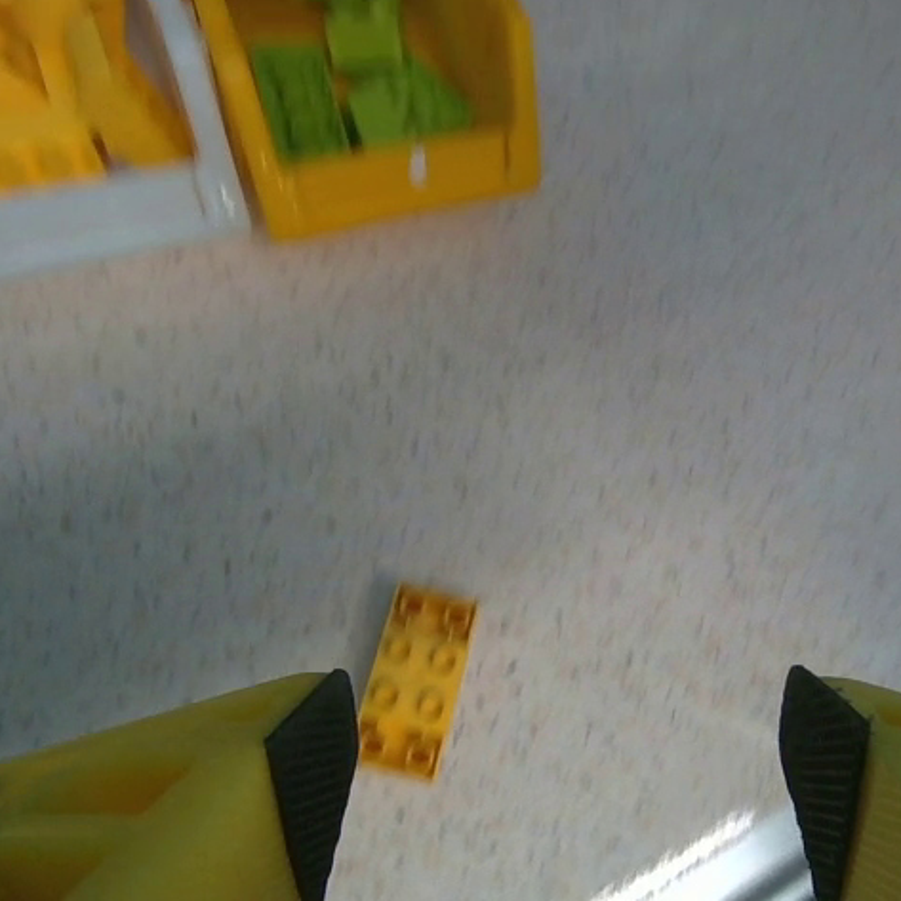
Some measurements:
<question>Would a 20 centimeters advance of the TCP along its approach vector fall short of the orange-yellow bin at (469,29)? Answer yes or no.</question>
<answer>yes</answer>
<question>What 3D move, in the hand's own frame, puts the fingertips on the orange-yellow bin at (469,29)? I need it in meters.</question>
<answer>left by 0.048 meters, up by 0.088 meters and forward by 0.310 meters</answer>
